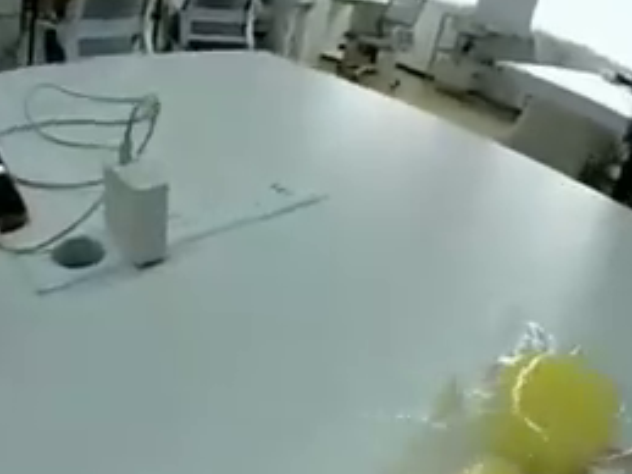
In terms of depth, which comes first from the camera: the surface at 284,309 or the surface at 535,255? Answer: The surface at 284,309.
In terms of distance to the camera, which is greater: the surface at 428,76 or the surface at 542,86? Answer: The surface at 428,76.
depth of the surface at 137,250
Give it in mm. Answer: Approximately 357 millimeters.
